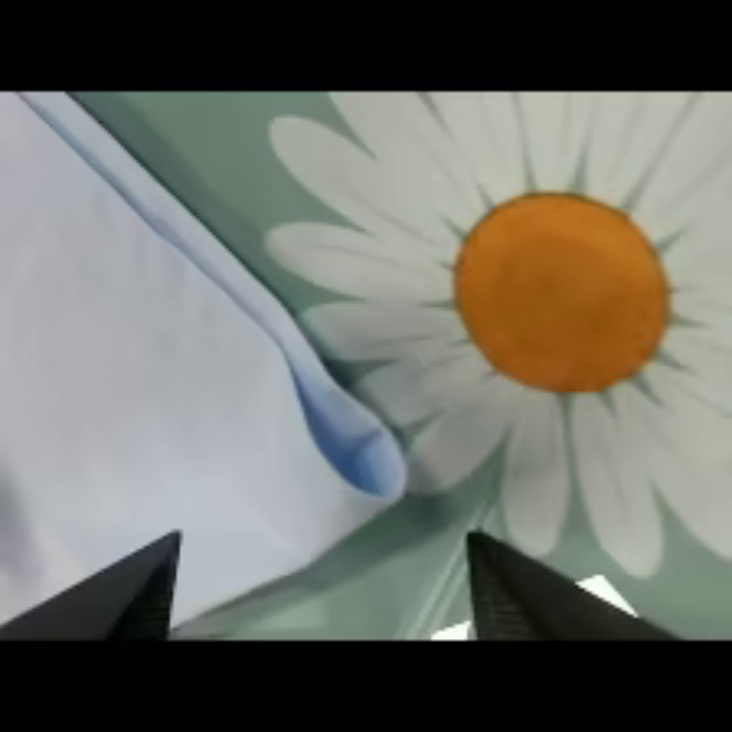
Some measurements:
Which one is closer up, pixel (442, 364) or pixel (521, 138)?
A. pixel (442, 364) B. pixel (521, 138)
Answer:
B
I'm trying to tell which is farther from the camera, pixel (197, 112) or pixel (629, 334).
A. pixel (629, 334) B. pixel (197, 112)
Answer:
B
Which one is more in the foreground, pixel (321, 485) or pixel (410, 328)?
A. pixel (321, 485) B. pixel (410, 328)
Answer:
B
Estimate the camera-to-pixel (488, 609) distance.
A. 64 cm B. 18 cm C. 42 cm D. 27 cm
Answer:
B
